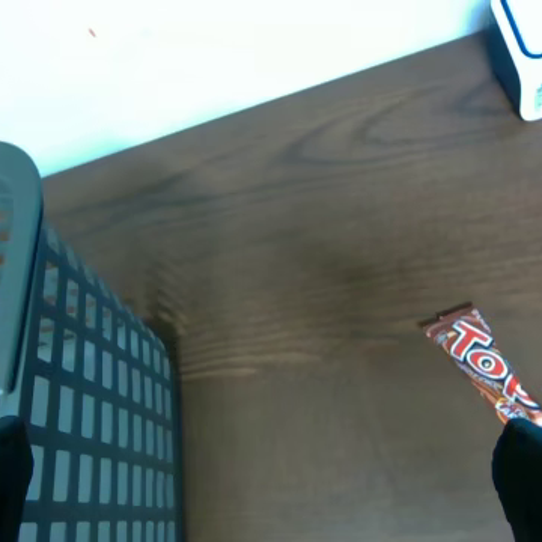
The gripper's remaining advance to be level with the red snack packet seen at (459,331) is 28.3 cm.
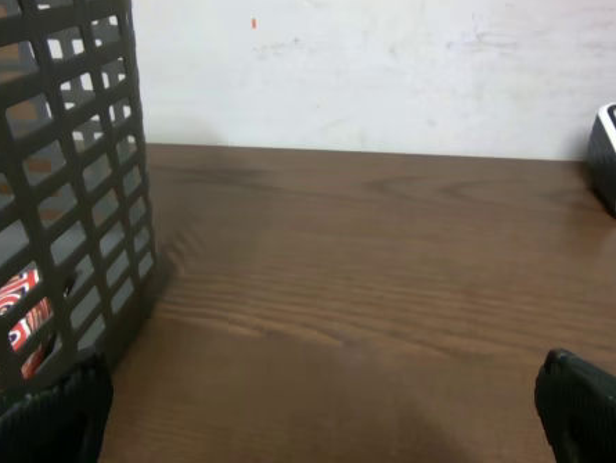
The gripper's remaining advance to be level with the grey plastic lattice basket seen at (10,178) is 10.2 cm.
